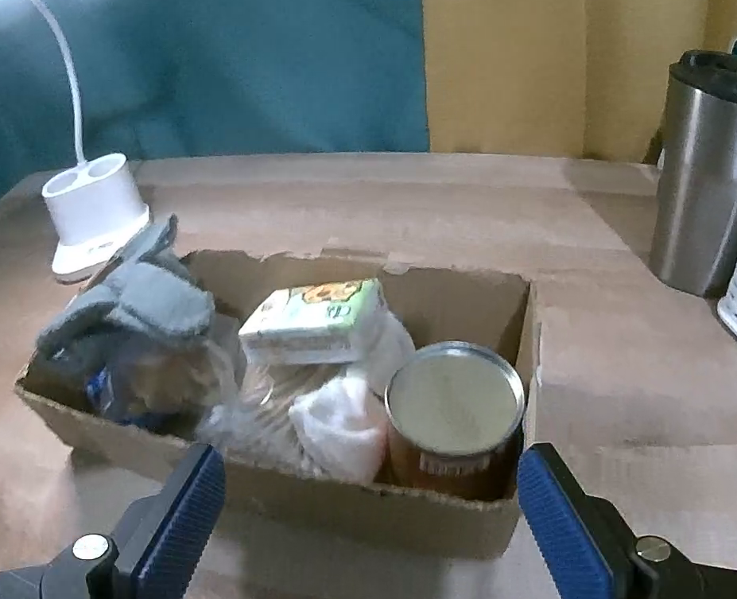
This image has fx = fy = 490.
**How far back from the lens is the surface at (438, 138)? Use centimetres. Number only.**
49.5

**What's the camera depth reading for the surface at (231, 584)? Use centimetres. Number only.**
19.5

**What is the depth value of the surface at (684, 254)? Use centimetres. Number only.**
29.3

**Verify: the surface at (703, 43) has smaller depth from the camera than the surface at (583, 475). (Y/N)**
N

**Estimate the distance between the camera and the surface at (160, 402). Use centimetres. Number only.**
23.8

